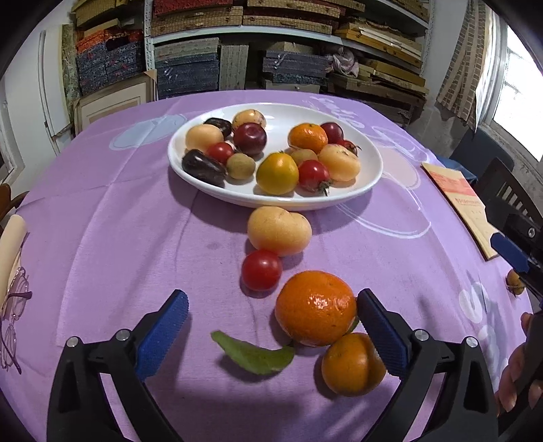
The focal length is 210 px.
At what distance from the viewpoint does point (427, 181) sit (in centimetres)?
27.7

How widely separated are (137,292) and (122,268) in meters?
0.03

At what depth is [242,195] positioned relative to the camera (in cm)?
14.8

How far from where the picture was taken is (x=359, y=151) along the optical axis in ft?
0.82

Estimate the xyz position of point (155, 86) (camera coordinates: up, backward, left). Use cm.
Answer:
(85.7, -86.8, 69.1)

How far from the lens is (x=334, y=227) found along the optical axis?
187 mm

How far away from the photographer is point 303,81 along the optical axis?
1053 millimetres

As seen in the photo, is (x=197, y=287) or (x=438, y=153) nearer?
(x=197, y=287)

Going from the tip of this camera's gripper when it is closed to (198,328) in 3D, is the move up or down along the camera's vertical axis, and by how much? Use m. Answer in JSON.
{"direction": "down", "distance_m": 0.028}

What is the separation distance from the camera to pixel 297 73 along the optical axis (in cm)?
101.4

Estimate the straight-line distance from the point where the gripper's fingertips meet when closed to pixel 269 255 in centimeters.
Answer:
2.0

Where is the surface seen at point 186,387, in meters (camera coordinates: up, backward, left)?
(-0.095, -0.093, 0.053)

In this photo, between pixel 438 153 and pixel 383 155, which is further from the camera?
pixel 438 153

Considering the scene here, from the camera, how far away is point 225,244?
165 mm

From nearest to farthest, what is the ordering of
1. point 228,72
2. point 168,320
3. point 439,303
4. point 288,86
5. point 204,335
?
point 168,320, point 204,335, point 439,303, point 228,72, point 288,86

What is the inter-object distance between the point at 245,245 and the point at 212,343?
0.08m

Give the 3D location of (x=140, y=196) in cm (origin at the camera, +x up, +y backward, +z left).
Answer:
(4.0, -19.6, 14.7)

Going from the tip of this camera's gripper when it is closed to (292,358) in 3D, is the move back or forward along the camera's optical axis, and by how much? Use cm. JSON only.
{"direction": "back", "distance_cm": 2.1}

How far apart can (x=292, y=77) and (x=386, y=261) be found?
129.8cm

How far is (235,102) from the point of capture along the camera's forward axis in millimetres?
429

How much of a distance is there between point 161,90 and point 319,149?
1.29 m

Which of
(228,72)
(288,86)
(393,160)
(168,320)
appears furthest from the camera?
(288,86)

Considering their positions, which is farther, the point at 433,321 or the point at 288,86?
the point at 288,86

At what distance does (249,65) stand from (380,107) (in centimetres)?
92.7

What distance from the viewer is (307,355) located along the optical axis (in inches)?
4.49

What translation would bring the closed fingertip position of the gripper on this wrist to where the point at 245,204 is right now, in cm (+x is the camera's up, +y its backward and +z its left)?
(5.6, -3.0, 2.1)

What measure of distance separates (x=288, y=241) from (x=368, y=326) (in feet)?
0.23
